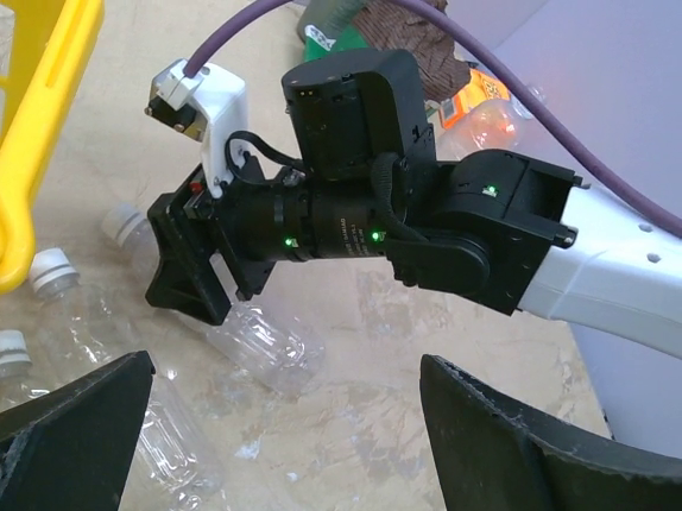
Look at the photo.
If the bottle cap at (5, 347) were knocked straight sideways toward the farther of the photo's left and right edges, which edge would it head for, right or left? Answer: Right
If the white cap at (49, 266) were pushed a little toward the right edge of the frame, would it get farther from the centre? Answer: No
